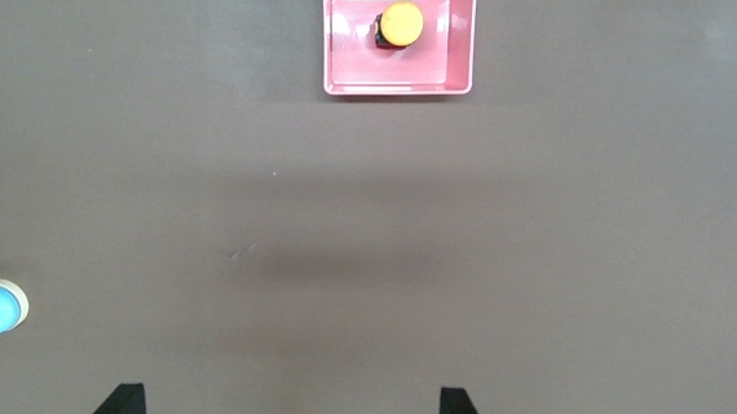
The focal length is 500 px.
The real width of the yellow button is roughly 0.040 metres.
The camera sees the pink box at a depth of 0.548 metres.
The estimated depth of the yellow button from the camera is 0.458 metres.
